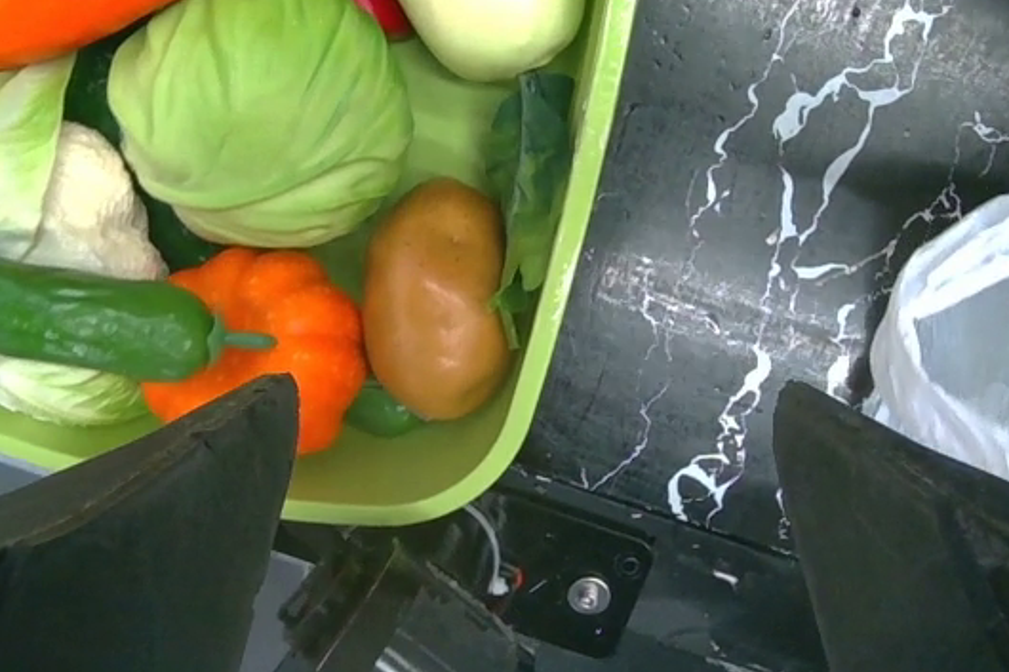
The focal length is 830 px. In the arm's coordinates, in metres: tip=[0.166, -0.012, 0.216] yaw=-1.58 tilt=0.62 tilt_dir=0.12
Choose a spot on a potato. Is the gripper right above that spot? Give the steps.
Potato: pixel (435, 297)
Where the gripper would land: (570, 256)
Gap right in the picture ≈ -0.047 m
Gap up in the picture ≈ -0.018 m
Picture right, in the arm's axes = (cos(yaw), sin(yaw)) = (cos(-1.58), sin(-1.58)) = (-0.009, -1.000)
Picture up, in the arm's axes = (-sin(yaw), cos(yaw)) = (1.000, -0.009)
Move = gap right × picture right + gap up × picture up = -0.047 × (-0.009, -1.000) + (-0.018) × (1.000, -0.009) = (-0.018, 0.047) m
Goal = tip + move = (0.166, -0.012) + (-0.018, 0.047) = (0.148, 0.035) m
Length of the move = √((-0.018)² + 0.047²) = 0.050 m
Lined up (within 0.02 m)? 0.050 ≥ 0.02, so no
